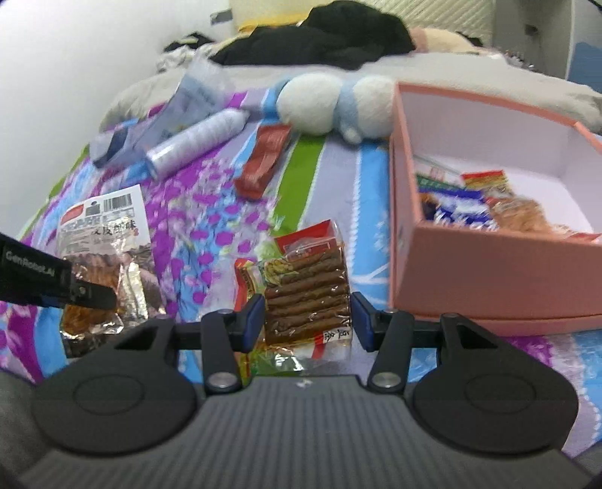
### What's the distance from my viewpoint to the red packet at <265, 161> (mm)? Digits only. (Use "missing" if it's out of view.)
409

### Locate a floral blanket with one point. (Use "missing" if it's out of view.)
<196, 210>

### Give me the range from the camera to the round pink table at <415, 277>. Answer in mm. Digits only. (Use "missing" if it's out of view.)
missing

### Locate the plush toy with one point. (Use "missing" if it's out of view.)
<331, 103>

